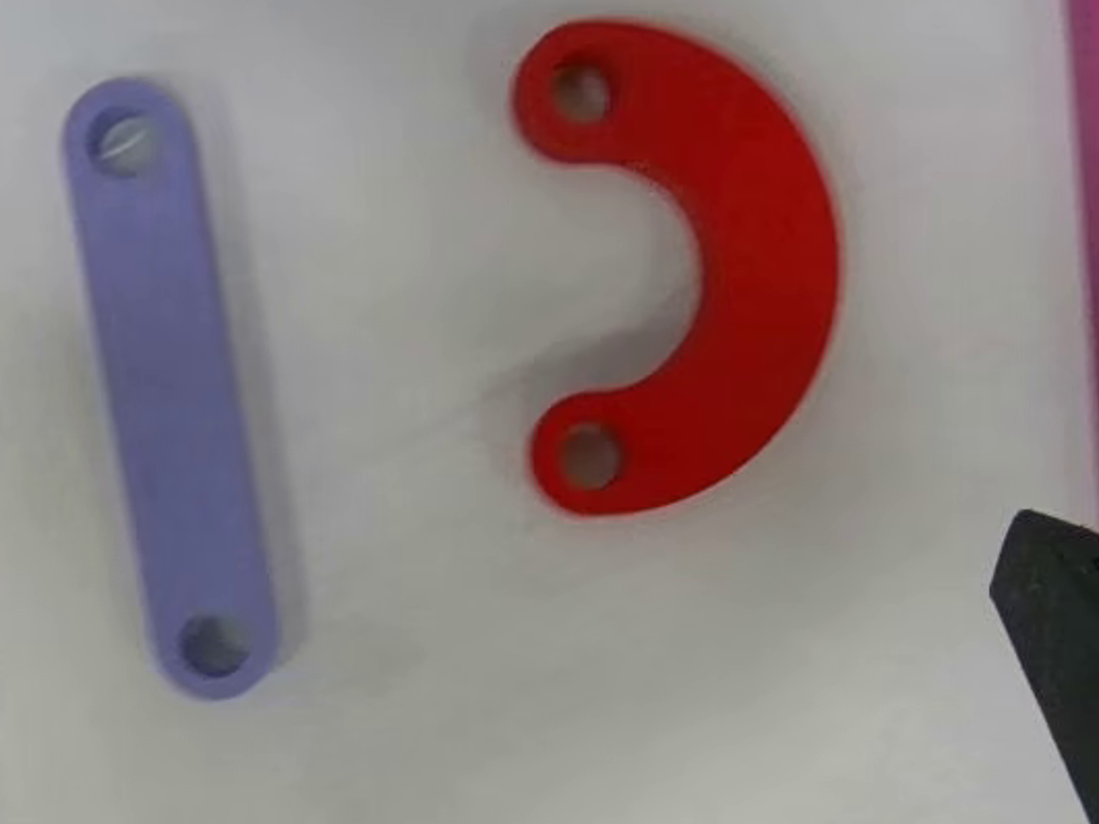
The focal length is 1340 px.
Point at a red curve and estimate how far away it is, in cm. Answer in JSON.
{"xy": [713, 274], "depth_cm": 18.8}
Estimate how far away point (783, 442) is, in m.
0.196
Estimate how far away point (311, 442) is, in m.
0.198
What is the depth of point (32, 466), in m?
0.199
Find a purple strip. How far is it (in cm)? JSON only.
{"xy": [170, 386], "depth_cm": 19.1}
